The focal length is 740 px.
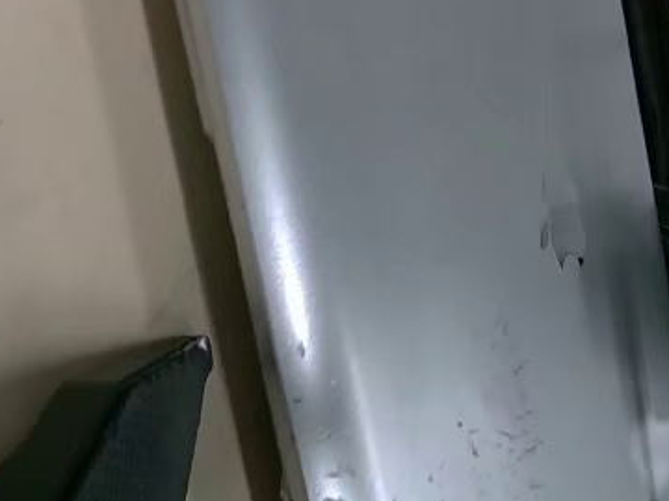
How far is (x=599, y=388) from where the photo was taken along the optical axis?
17.2cm

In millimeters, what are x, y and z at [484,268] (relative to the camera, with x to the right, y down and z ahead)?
(27, 3, 131)

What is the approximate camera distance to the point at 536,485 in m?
0.14

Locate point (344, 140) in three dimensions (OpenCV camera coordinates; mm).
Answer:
(2, -16, 105)

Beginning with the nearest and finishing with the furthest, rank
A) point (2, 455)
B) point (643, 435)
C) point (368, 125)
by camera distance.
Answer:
point (2, 455), point (368, 125), point (643, 435)

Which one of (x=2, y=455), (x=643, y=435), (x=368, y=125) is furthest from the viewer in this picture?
(x=643, y=435)

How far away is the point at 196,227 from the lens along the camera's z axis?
9.6cm

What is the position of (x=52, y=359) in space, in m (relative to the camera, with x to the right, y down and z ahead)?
(-0.032, 0.012, 0.085)

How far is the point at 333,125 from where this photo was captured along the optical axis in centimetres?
10.4

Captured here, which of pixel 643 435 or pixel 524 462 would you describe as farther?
pixel 643 435

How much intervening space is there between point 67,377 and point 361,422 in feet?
0.13

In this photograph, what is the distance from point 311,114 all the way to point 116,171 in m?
0.03

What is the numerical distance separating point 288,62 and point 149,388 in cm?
4.7

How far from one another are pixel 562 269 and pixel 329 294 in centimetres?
8.1

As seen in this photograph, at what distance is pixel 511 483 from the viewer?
12.8 cm

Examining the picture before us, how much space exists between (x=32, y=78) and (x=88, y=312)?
0.03 m

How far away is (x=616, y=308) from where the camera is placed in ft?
0.63

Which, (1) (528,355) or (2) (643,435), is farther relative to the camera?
(2) (643,435)

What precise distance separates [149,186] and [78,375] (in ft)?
0.09

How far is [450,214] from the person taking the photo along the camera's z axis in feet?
0.41

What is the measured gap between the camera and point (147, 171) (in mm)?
98

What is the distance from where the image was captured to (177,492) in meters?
0.08

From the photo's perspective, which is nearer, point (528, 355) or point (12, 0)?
point (12, 0)
